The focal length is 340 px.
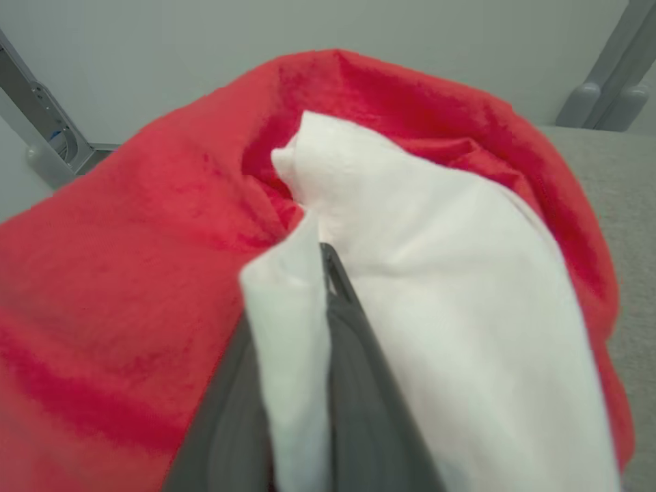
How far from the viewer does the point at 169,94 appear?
605mm

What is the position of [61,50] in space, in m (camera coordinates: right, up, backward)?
(-0.500, 0.368, -0.552)

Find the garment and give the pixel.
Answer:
(130, 272)

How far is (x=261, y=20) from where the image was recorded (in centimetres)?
47.4

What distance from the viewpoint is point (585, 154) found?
0.751ft

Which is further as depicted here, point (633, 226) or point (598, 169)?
point (598, 169)

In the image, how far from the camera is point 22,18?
19.92 inches

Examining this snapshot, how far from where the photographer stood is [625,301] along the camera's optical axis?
6.53 inches

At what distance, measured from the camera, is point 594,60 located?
18.02 inches

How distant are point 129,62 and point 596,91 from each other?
2.464 feet

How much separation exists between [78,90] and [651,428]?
35.44 inches

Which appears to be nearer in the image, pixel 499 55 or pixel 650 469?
pixel 650 469

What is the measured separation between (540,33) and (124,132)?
786 mm

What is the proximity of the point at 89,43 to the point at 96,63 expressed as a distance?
0.038 meters

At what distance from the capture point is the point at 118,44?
0.531m

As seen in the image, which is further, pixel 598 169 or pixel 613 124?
pixel 613 124

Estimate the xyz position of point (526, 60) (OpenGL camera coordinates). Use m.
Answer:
(0.272, 0.256, -0.471)

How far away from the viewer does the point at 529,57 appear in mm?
466
